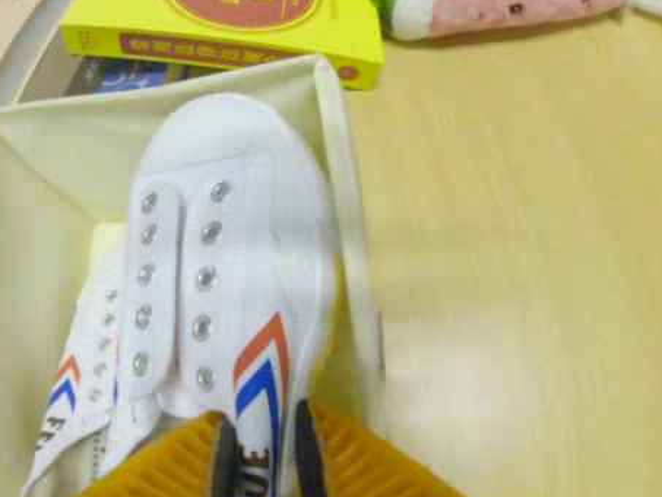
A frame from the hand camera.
From where the camera stands, is the point at (86, 173) or the point at (427, 18) closer?
The point at (86, 173)

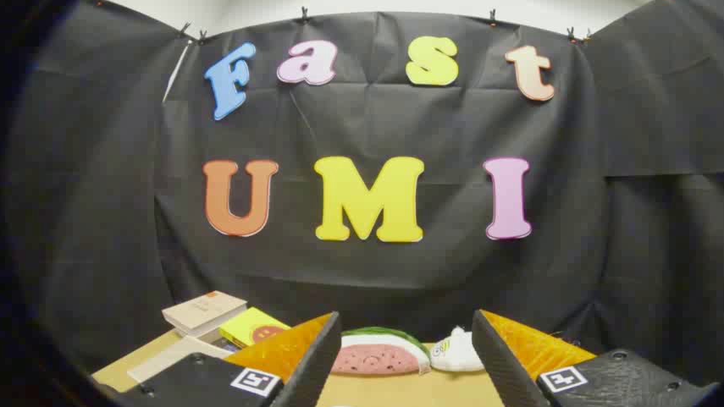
From where the camera stands, is the yellow box at (252, 326) or the white plush toy at (457, 351) closer?
The white plush toy

